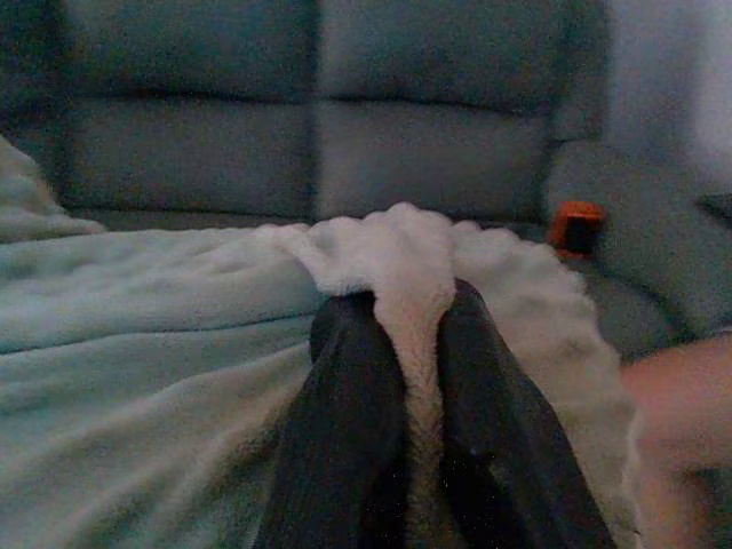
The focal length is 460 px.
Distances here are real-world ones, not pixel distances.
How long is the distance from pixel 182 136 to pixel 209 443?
38.22 inches

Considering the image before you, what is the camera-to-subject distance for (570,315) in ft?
0.399

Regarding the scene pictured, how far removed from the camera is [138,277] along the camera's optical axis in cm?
11.8

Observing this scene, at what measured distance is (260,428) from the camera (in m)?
0.083

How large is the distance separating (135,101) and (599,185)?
0.951 metres

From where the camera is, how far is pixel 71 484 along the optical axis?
7.5 cm

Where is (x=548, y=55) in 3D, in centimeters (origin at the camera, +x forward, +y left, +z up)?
(95.5, -38.1, 44.5)

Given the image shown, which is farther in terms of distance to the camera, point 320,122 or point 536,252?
point 320,122

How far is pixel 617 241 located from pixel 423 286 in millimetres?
919

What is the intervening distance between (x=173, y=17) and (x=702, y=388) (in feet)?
3.448

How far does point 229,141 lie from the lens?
3.100ft

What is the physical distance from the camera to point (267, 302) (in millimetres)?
105

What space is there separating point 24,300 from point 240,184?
0.876 metres

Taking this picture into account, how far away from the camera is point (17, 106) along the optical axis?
89.5cm

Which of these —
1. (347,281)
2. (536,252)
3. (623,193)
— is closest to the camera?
(347,281)

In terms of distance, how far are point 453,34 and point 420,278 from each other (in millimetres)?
971

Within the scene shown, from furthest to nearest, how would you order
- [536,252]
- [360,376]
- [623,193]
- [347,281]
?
[623,193], [536,252], [347,281], [360,376]

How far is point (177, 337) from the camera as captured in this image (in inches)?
3.87

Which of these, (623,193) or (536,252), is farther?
(623,193)

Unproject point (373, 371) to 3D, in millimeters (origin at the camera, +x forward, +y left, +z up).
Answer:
(61, -1, -13)

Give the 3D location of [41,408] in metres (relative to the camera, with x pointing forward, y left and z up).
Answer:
(0.090, 0.063, -0.027)

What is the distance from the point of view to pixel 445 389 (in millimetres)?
62

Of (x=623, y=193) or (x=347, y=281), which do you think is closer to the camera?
(x=347, y=281)
